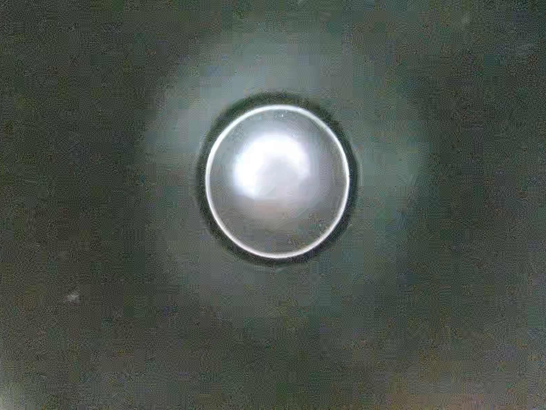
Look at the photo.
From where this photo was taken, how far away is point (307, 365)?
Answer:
88 mm
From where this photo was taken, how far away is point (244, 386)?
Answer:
61 mm
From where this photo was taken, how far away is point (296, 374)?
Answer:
65 mm
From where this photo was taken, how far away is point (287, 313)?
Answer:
76 mm
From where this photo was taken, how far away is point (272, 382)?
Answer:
64 mm
